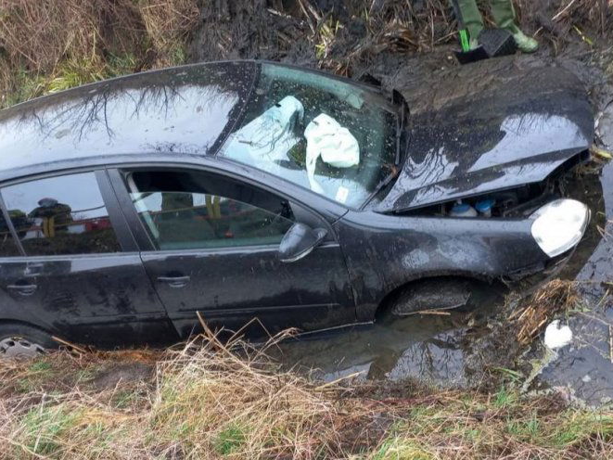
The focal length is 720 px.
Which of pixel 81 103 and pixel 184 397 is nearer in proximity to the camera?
pixel 184 397

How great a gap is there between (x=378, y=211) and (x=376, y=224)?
0.07m

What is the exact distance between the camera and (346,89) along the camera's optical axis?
467 cm

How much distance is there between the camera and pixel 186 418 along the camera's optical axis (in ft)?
11.4

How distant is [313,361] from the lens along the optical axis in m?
4.32

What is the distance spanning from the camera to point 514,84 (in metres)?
4.49

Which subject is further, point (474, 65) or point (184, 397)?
point (474, 65)

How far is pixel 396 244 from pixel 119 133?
67.8 inches

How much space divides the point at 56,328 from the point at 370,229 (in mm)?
2132

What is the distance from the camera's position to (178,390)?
367 centimetres

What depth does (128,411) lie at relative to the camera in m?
3.70

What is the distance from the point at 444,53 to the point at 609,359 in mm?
3392

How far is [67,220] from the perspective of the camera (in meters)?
4.20

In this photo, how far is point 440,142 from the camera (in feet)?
13.5

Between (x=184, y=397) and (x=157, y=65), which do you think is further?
(x=157, y=65)

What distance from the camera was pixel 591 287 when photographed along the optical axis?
13.0 feet

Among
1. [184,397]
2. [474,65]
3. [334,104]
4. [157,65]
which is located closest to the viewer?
[184,397]

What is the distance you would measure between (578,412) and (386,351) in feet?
3.86

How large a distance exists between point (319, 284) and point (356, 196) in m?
0.54

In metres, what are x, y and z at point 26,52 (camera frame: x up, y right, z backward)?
(1.92, -3.03, -7.64)

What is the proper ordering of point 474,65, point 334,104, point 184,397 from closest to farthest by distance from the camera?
point 184,397
point 334,104
point 474,65

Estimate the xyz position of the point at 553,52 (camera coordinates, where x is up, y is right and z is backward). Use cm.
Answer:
(143, 198, -595)

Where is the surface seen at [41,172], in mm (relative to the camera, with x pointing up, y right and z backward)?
(338, -1546, -4125)
